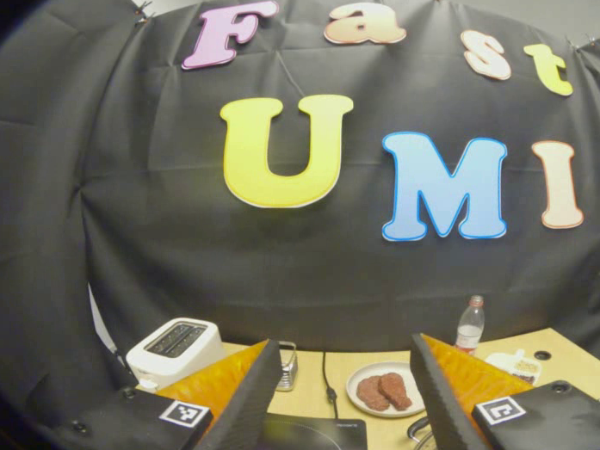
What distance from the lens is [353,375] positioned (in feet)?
1.82

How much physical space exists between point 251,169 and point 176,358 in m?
0.54

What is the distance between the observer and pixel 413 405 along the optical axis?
43.6 cm

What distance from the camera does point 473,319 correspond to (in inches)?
20.43

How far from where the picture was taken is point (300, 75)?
2.244 feet

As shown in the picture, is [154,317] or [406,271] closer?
[406,271]

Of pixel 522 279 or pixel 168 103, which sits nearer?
pixel 522 279

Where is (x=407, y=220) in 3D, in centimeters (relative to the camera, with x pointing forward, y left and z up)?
(65.9, -27.2, 1.2)

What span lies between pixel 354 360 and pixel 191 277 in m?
0.53

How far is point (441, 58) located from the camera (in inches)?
24.16

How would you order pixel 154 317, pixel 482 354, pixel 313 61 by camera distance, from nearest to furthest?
pixel 482 354 < pixel 313 61 < pixel 154 317

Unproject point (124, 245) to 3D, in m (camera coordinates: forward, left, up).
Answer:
(0.771, 0.583, -0.078)

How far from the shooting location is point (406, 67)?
0.63 m

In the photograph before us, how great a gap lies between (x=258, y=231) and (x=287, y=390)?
0.46 m

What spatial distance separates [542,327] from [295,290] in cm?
85.4

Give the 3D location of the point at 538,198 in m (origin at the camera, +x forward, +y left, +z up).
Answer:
(0.577, -0.691, 0.087)

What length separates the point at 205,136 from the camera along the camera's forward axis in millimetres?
720

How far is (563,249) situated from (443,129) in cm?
59.6

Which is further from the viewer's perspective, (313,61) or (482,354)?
(313,61)

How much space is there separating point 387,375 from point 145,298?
0.76 m

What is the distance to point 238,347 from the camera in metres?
0.75

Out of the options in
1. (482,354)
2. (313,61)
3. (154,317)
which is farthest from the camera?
(154,317)

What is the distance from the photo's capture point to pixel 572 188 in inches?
21.28
